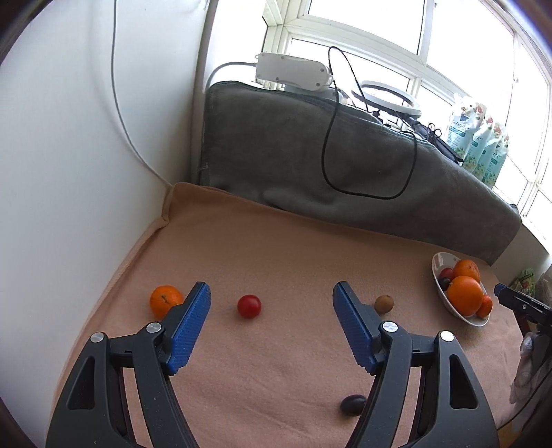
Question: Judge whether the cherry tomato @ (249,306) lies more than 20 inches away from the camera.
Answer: no

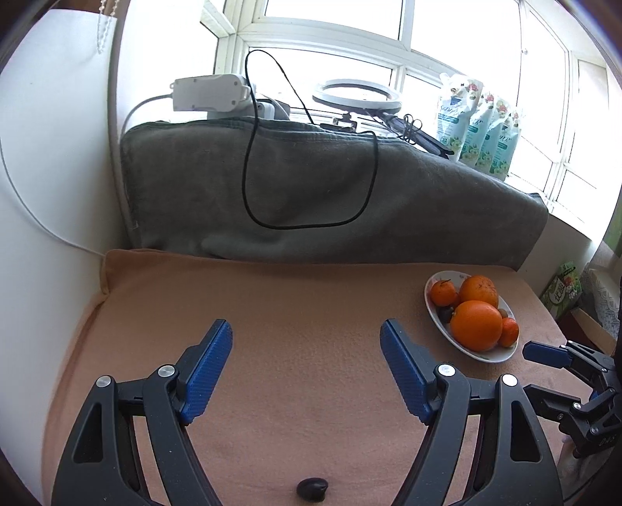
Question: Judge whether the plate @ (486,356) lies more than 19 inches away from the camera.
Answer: no

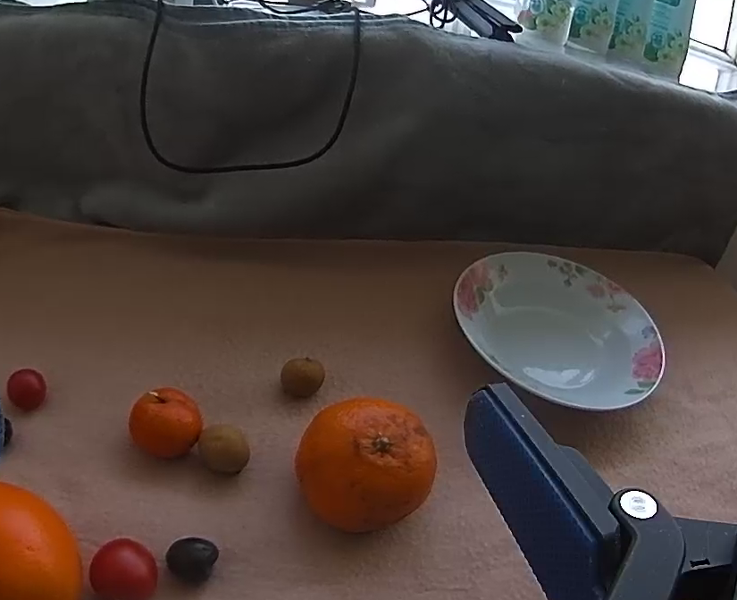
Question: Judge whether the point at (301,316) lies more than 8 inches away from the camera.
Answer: yes

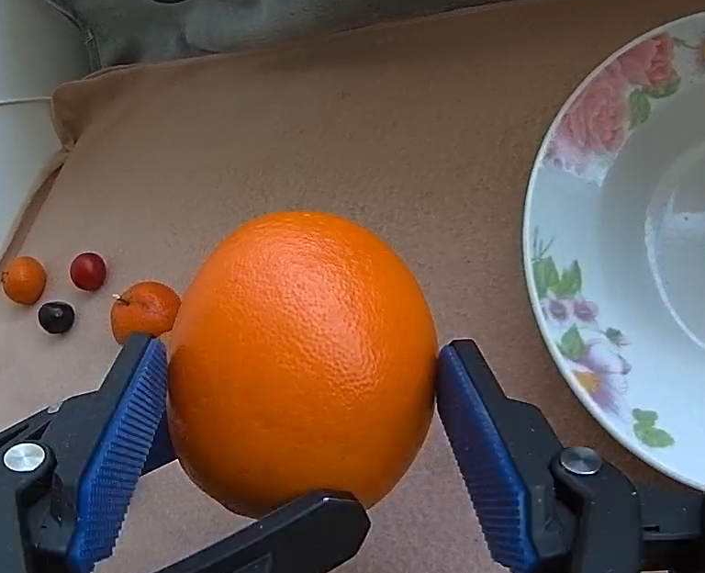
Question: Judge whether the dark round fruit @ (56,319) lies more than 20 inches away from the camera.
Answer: no

